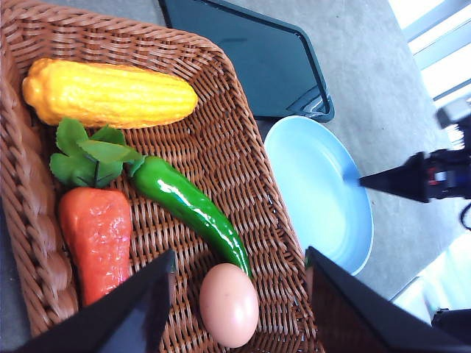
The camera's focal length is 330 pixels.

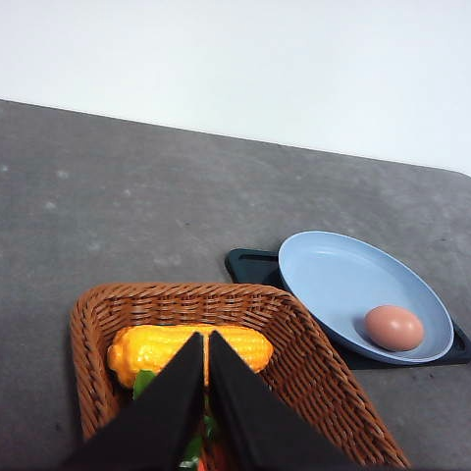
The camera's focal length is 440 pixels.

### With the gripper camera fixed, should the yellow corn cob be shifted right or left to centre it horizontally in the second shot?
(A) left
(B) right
B

